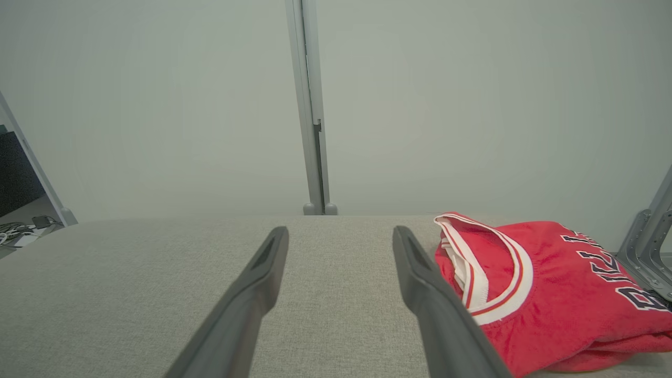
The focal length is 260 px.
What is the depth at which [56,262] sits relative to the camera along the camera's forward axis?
0.428m

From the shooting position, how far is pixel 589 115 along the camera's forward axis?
2.108 ft

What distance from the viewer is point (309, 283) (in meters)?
0.338

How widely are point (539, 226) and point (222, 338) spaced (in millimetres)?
391

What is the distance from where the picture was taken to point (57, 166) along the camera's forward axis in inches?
35.73

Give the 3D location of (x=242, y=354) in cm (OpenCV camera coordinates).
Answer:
(-2.2, 3.7, 6.4)

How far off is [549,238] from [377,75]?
55.2cm

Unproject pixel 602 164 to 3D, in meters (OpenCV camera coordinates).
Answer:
(0.766, -0.119, 0.690)

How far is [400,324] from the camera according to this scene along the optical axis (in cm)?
27.7

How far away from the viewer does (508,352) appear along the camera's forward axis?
22.0 cm

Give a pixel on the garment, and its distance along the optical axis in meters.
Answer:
(546, 293), 0.249 meters

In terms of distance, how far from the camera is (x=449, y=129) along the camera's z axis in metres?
0.708

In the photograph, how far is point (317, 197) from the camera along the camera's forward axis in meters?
0.871

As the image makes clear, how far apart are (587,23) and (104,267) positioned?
1102 mm

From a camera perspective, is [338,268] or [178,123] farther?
[178,123]

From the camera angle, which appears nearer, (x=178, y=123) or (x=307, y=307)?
(x=307, y=307)

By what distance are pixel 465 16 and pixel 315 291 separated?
702 mm

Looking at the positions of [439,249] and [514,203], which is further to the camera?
[514,203]
